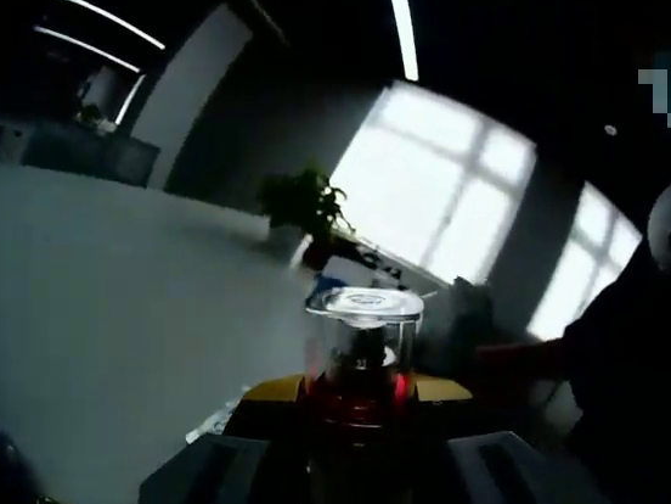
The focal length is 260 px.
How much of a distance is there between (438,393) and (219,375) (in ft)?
0.878

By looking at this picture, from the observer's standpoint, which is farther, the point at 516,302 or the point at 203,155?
the point at 203,155

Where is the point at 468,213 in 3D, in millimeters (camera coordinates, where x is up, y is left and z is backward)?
(360, -1194, -2092)

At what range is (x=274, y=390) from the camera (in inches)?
3.50

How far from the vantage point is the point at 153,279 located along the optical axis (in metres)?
0.361

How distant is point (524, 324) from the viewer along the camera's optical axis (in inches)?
74.47

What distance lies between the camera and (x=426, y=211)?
219.3cm

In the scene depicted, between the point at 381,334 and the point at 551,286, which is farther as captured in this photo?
the point at 551,286

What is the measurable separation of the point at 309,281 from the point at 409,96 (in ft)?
7.801

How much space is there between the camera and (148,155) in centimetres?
136.6

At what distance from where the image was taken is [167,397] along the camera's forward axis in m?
0.184

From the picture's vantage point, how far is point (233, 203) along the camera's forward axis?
262.5cm

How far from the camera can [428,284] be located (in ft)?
6.185

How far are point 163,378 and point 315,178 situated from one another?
90.9 cm

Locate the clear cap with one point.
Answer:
[364, 320]

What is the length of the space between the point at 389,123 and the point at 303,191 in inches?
71.73

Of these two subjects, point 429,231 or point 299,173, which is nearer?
point 429,231

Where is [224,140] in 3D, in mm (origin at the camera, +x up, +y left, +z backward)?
(1308, 1303, -2614)
